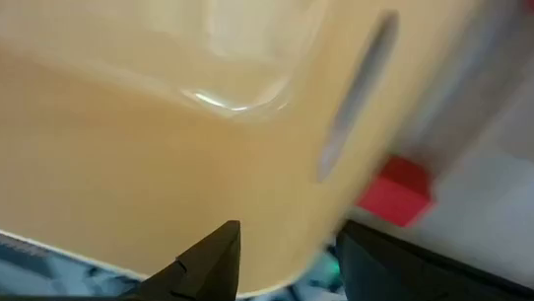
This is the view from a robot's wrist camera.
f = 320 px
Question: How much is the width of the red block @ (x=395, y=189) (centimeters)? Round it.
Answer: 4 cm

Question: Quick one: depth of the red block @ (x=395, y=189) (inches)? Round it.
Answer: 8 in

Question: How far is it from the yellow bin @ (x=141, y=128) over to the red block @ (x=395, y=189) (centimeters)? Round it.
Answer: 15 cm

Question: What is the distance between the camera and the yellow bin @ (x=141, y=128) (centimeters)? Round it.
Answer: 18 cm

